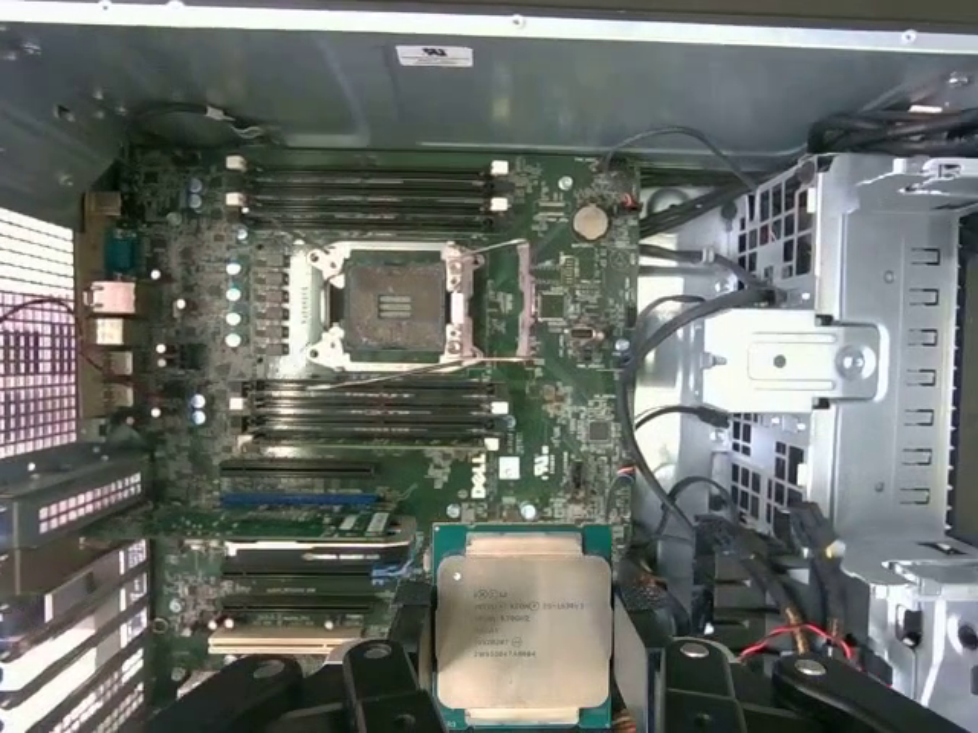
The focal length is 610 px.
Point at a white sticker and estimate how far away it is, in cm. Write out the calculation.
Location: (450, 57)
Edges: (398, 56), (472, 56)
Span in the image = 472 − 398 = 74 px
Actual span ≈ 3.1 cm
Distance from the camera = focal length × actual span ÷ span in the image = 610 × 3.1 ÷ 74 = 25.6 cm
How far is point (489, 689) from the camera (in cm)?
14.4
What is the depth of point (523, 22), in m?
0.207
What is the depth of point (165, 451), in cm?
35.7
